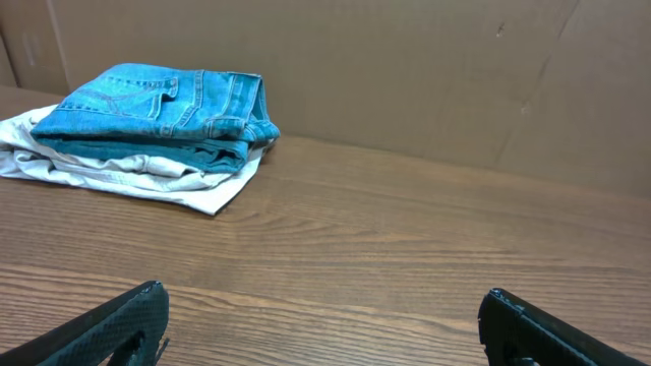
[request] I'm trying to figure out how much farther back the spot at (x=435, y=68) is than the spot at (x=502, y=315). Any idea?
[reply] 46.9 cm
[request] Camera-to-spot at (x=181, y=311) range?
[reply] 26.7 cm
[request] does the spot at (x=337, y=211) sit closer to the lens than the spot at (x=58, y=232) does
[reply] no
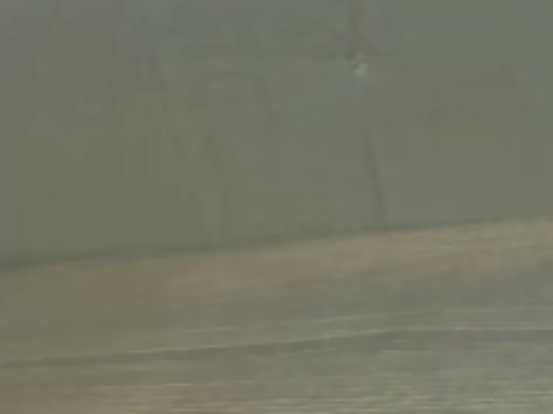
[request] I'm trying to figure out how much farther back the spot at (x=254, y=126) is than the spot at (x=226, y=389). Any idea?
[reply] 15.3 cm
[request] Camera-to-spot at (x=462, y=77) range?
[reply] 57.8 cm
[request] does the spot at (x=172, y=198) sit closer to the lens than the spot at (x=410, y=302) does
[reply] no
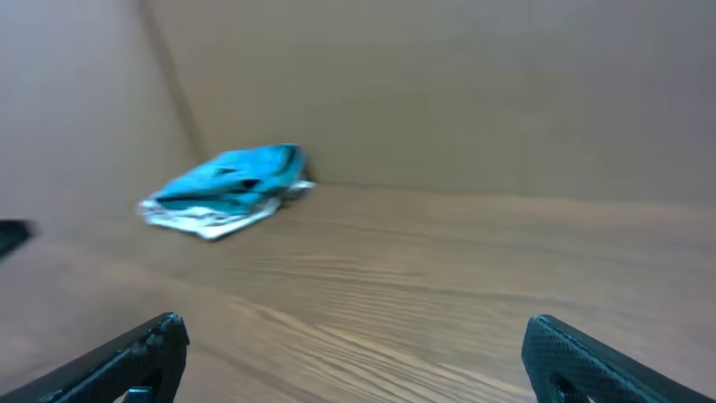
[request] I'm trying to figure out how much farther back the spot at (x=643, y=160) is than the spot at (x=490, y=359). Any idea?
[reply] 17.3 cm
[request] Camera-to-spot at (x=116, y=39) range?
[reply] 88.1 cm
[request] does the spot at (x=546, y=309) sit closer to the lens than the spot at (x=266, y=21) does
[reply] yes
